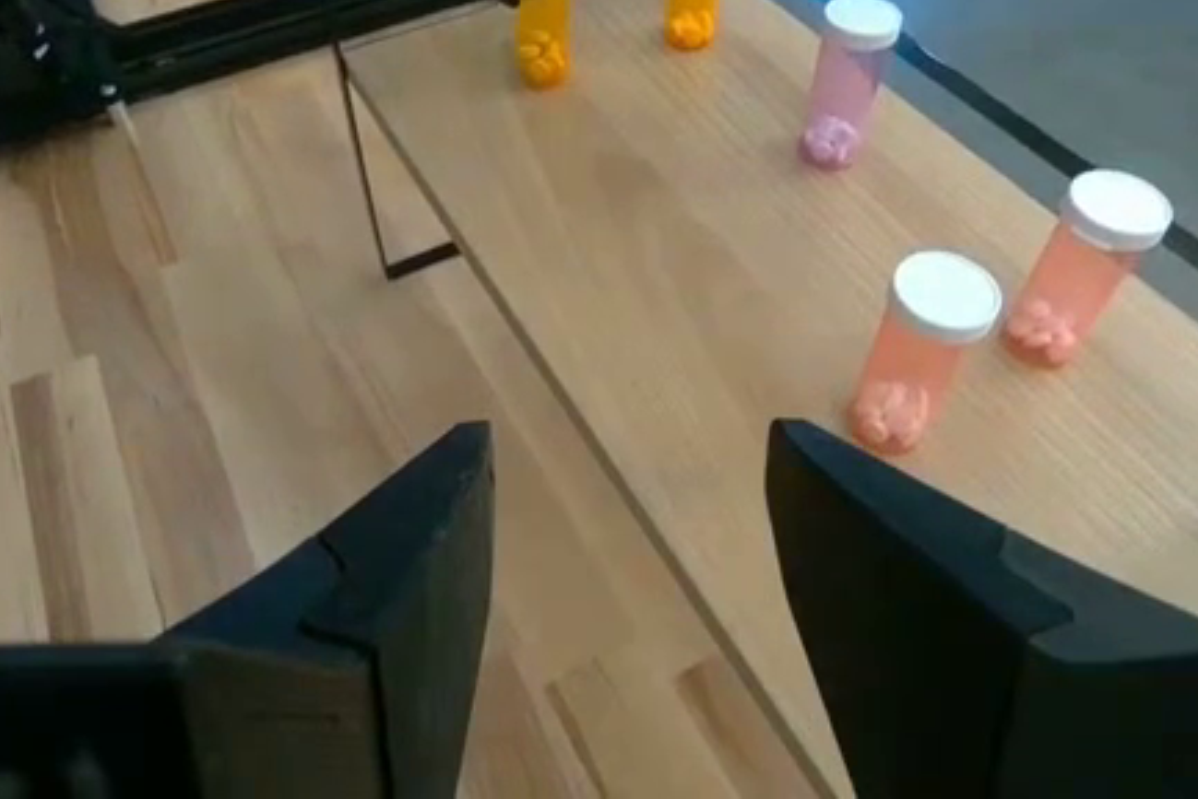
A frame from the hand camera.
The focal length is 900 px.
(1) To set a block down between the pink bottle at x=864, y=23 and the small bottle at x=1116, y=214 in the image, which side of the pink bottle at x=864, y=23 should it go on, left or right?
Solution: Right
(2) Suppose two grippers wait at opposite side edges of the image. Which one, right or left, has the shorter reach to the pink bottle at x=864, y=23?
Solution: Right
